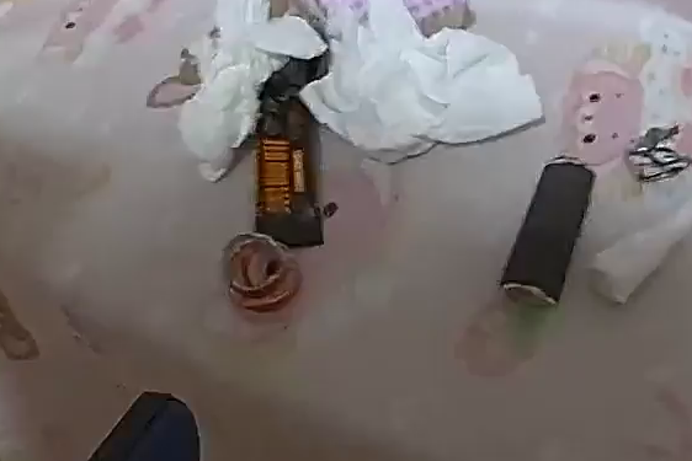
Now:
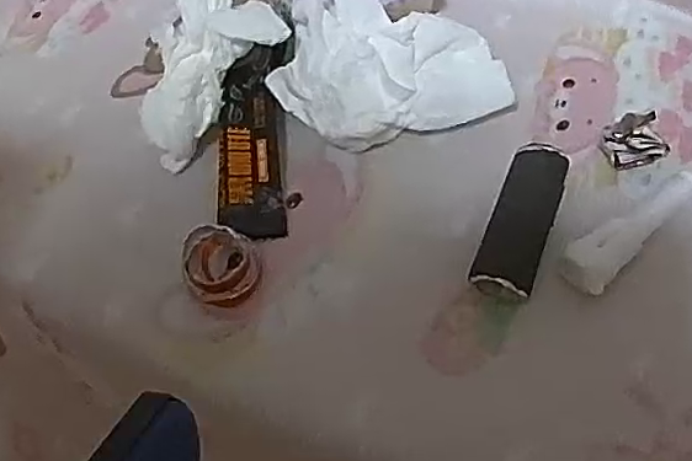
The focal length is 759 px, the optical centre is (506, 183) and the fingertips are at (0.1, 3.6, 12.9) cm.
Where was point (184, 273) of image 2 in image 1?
[224, 279]
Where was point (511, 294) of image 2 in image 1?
[540, 301]
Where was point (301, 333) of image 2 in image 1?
[339, 338]
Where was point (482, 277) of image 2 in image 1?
[512, 284]
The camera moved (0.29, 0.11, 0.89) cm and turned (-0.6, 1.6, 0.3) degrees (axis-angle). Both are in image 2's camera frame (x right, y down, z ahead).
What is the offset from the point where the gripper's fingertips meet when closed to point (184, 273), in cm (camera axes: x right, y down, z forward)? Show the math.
Same point in image 1: (224, 279)
Lens distortion: too large to triangulate
Depth by eye ≈ 21.2 cm
Right of the camera ≈ -9.6 cm
Down from the camera ≈ 2.7 cm
From the fingertips = (right, down, depth) − fingertips = (-9.6, 2.7, 21.2) − (0.1, 3.6, 12.9) = (-9.7, -0.9, 8.3) cm
Between the fingers? no
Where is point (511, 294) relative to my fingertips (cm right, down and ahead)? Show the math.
Same point in image 1: (540, 301)
Lens distortion: small
With the camera's turn undone = (540, 301) rotated by (0.6, -1.6, -0.3) degrees = (519, 293)
Parallax in x = 519 − 511 = 8 px, too small to triangulate
Depth by eye ≈ 20.9 cm
Right of the camera = (x − centre x) × depth ÷ focal length = (511 − 506) × 20.9 ÷ 759 = 0.1 cm
Down from the camera = (y − centre y) × depth ÷ focal length = (294 − 183) × 20.9 ÷ 759 = 3.1 cm
From the fingertips = (right, down, depth) − fingertips = (0.1, 3.1, 20.9) − (0.1, 3.6, 12.9) = (0.0, -0.5, 8.0) cm
Between the fingers? no
